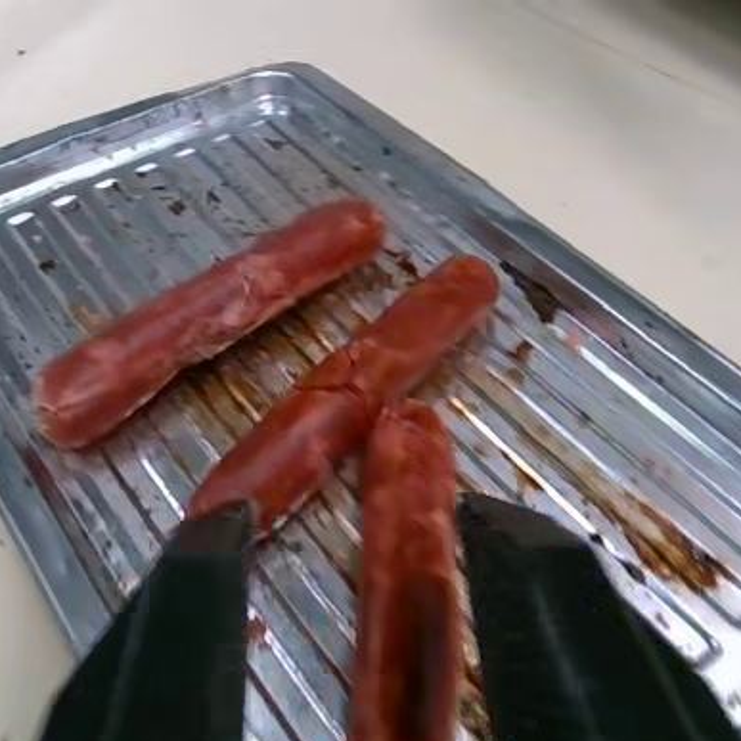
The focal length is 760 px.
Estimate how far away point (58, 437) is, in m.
0.15
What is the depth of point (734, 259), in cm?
18.5
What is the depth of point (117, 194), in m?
0.21
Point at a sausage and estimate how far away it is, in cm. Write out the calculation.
Location: (110, 374)
Edges: (184, 282), (226, 346)
Apparent span = sqrt((226 - 184)^2 + (346 - 282)^2) = 77 px
Real span: about 1.6 cm
Depth = focal length * real span / apparent span = 760 * 1.6 / 77 = 15.8 cm
